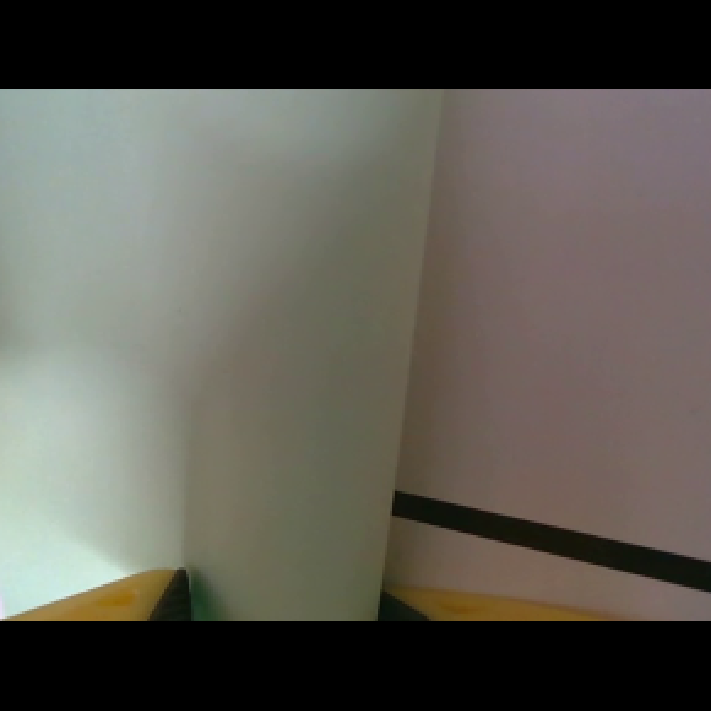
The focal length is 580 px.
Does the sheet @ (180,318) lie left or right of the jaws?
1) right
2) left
2)
